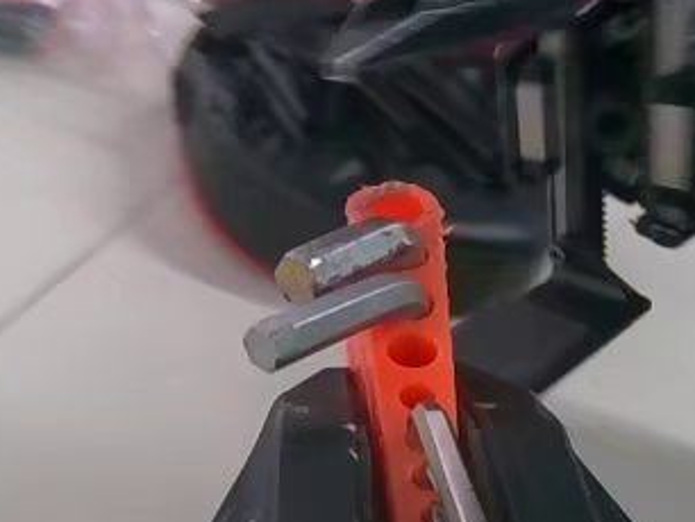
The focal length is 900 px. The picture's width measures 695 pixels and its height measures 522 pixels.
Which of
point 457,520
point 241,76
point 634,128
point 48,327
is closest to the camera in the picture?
point 457,520

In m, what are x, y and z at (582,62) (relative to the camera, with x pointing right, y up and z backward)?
(0.053, 0.045, -0.209)

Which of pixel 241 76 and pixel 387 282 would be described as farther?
pixel 241 76

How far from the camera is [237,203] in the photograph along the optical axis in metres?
0.39

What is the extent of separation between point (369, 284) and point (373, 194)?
0.01 meters

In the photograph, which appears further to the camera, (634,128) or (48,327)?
(48,327)

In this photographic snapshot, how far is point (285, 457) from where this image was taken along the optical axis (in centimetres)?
7.3

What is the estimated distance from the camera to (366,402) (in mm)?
83

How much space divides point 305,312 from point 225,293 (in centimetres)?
29.6

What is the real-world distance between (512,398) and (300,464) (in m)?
0.02

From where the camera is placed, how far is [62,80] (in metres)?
0.53

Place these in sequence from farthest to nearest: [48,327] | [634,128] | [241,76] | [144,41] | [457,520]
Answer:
1. [144,41]
2. [241,76]
3. [48,327]
4. [634,128]
5. [457,520]

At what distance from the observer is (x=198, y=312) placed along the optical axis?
35.7cm

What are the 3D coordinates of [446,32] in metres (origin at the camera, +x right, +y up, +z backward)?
(0.017, 0.040, -0.161)

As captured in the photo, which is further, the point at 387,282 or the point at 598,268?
the point at 598,268

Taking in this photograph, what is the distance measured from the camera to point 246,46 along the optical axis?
0.44m

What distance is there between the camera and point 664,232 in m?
0.22

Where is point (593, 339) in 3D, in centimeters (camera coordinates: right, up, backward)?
(5.9, -1.9, -21.6)

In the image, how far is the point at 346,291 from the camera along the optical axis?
8.2 centimetres

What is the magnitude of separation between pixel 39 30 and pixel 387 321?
1.670 ft

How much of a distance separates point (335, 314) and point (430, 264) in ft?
0.04

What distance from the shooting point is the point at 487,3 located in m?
0.16

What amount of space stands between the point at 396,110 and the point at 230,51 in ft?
0.33
